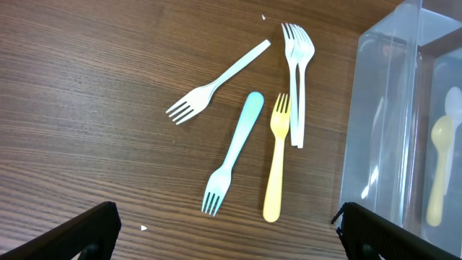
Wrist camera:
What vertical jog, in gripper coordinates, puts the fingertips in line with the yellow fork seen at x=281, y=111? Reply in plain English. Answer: In the gripper's frame, the vertical correction needed to align with the yellow fork seen at x=281, y=111 is 4.0 cm down.
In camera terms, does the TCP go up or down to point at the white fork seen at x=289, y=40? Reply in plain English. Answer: In this camera frame, the fingers aim at the white fork seen at x=289, y=40 once they move up.
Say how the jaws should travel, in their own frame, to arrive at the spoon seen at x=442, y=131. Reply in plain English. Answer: In the end effector's frame, the offset from the fingertips to the spoon seen at x=442, y=131 is 32.0 cm to the right, 8.3 cm down and 24.5 cm forward.
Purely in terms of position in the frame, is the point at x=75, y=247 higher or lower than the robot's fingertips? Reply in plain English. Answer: In the frame, the point at x=75, y=247 appears lower than the robot's fingertips.
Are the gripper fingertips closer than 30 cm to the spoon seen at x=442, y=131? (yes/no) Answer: no
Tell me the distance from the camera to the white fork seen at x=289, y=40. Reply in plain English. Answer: The white fork seen at x=289, y=40 lies at roughly 30.6 cm from the camera.
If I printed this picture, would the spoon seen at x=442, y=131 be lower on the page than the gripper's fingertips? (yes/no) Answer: No.
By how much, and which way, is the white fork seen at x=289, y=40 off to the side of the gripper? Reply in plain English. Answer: The lateral move that lines the hand up with the white fork seen at x=289, y=40 is 7.7 cm to the right.
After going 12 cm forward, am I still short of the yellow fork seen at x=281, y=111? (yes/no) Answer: yes
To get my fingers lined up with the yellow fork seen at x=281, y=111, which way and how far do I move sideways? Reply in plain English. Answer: I need to move sideways to line up with the yellow fork seen at x=281, y=111, and the move is 6.6 cm to the right.
